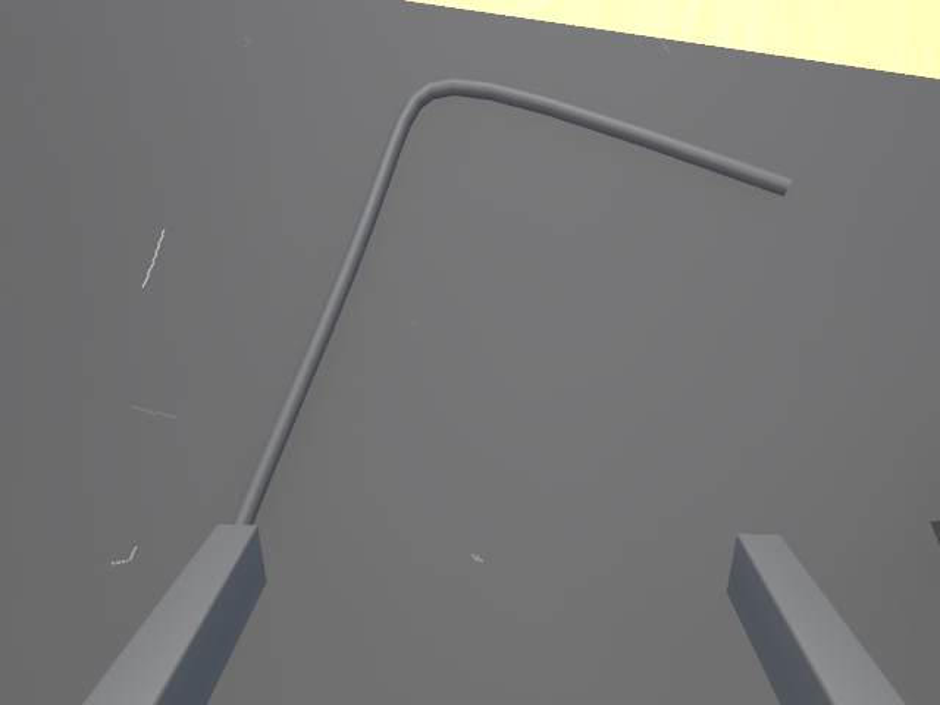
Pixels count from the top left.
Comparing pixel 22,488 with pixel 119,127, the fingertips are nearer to pixel 22,488.
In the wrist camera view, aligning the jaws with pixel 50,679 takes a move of 10cm to the left and 4cm down.
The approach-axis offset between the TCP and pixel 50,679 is 1cm.
